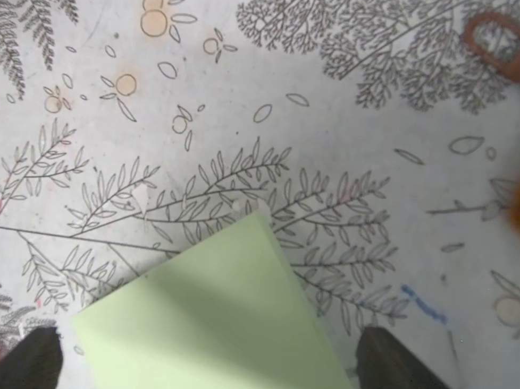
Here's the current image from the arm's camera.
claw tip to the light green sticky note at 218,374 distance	27 millimetres
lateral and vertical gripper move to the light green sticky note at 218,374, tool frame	3 millimetres to the right; 25 millimetres down
